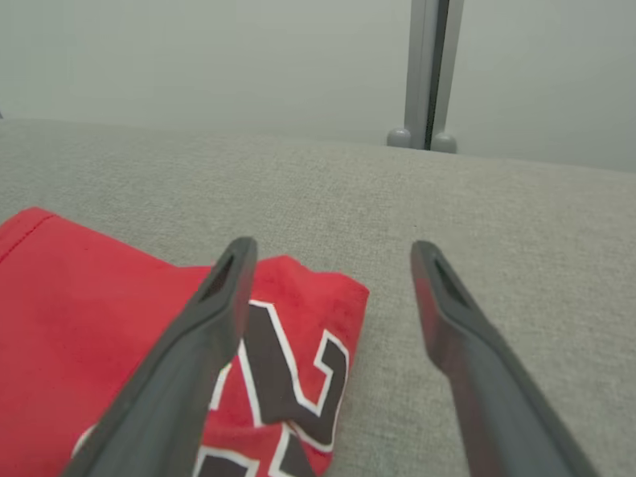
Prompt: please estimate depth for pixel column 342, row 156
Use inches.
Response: 13.3 inches

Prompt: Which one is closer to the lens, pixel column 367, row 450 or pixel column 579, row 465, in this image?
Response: pixel column 579, row 465

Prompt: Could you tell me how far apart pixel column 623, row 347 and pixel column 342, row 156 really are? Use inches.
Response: 9.4 inches

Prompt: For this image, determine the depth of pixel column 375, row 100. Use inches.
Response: 23.8 inches

